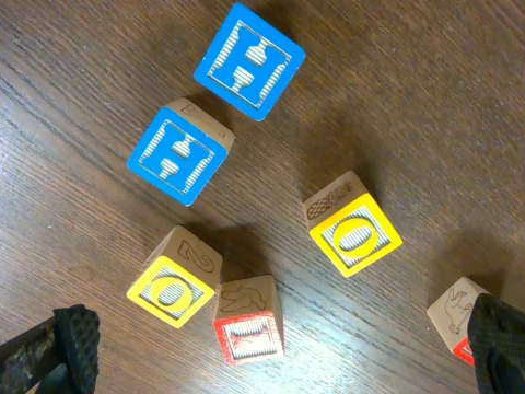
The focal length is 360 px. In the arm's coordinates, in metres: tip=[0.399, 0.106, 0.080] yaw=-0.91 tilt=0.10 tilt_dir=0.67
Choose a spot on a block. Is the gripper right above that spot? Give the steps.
Block: at (254, 58)
Going straight down, the gripper lands at: (271, 204)
Error right in the picture ≈ -0.006 m
Error up in the picture ≈ 0.067 m
Picture right, in the arm's axes = (cos(yaw), sin(yaw)) = (cos(-0.91), sin(-0.91)) = (0.614, -0.790)
Picture up, in the arm's axes = (-sin(yaw), cos(yaw)) = (0.790, 0.614)
Move = error right × picture right + error up × picture up = -0.006 × (0.614, -0.790) + 0.067 × (0.790, 0.614) = (0.049, 0.046) m
Target = tip + move = (0.399, 0.106) + (0.049, 0.046) = (0.448, 0.152) m
Distance to move = √(0.049² + 0.046²) = 0.067 m
Lined up (within 0.02 m)? 0.067 ≥ 0.02, so no
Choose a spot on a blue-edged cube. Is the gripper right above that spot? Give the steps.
Blue-edged cube: at (183, 147)
Going straight down, the gripper lands at: (271, 204)
Error right in the picture ≈ -0.034 m
Error up in the picture ≈ 0.035 m
Picture right, in the arm's axes = (cos(yaw), sin(yaw)) = (cos(-0.91), sin(-0.91)) = (0.614, -0.790)
Picture up, in the arm's axes = (-sin(yaw), cos(yaw)) = (0.790, 0.614)
Move = error right × picture right + error up × picture up = -0.034 × (0.614, -0.790) + 0.035 × (0.790, 0.614) = (0.007, 0.048) m
Target = tip + move = (0.399, 0.106) + (0.007, 0.048) = (0.406, 0.154) m
Distance to move = √(0.007² + 0.048²) = 0.049 m
Lined up (within 0.02 m)? 0.049 ≥ 0.02, so no
